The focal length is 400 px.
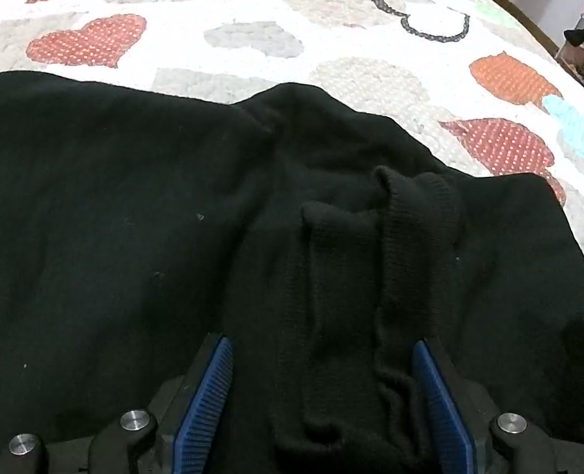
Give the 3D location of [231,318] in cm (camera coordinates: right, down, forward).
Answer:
(-2.0, 2.6, 12.8)

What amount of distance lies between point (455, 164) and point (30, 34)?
322 mm

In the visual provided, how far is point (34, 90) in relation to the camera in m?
0.119

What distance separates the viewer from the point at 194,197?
0.141 m

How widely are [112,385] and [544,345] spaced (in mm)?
157

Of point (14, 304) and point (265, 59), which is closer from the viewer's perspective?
point (14, 304)

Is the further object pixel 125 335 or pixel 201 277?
pixel 201 277

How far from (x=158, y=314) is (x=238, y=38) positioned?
216 millimetres

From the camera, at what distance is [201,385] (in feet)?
0.298

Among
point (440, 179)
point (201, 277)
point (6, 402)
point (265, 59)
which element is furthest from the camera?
point (265, 59)

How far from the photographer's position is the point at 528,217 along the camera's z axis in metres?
0.173

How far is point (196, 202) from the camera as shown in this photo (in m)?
0.140

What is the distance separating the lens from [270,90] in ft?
0.591

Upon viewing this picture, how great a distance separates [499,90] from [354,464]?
306 millimetres

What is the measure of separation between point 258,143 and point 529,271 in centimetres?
13.1

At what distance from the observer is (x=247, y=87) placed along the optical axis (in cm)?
22.1

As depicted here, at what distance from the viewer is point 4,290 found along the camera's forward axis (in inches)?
3.87

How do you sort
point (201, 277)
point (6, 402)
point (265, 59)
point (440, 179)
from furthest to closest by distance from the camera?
point (265, 59)
point (440, 179)
point (201, 277)
point (6, 402)

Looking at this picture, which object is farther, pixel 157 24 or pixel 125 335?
pixel 157 24

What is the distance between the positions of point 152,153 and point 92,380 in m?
0.082

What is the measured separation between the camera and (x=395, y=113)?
23.1cm

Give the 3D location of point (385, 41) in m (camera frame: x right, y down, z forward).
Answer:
(0.075, -0.164, 0.299)

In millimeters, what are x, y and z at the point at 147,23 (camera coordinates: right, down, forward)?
(-110, -159, 256)
